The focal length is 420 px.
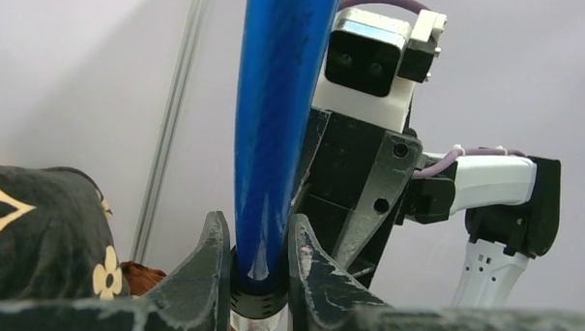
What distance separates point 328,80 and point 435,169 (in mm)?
152

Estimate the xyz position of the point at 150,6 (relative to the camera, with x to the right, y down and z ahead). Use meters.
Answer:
(-0.330, -0.368, 0.949)

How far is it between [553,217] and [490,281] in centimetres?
10.7

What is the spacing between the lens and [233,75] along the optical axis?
1.050 metres

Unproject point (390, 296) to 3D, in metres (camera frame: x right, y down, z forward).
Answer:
(0.202, 0.274, 0.881)

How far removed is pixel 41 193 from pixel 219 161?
1.583 feet

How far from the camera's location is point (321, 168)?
24.5 cm

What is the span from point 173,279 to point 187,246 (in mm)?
1023

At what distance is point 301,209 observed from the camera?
244 millimetres

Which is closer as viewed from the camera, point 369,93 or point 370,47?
point 370,47

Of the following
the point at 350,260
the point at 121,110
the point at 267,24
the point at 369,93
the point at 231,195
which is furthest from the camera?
the point at 231,195

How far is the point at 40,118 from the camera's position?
0.766m

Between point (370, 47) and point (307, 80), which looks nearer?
point (307, 80)

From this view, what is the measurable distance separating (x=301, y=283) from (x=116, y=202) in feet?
3.298

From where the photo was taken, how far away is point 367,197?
0.233 metres

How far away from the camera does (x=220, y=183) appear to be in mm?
1041

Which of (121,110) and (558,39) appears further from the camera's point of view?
(121,110)

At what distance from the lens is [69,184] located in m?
0.687

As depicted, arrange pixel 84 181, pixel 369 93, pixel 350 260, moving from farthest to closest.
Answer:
pixel 84 181, pixel 369 93, pixel 350 260

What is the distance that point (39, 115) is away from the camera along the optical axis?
76.5cm

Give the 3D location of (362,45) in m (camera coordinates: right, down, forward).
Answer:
(0.038, -0.066, 0.234)

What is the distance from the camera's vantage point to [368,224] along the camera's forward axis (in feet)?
0.744

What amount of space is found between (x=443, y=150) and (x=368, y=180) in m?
0.692
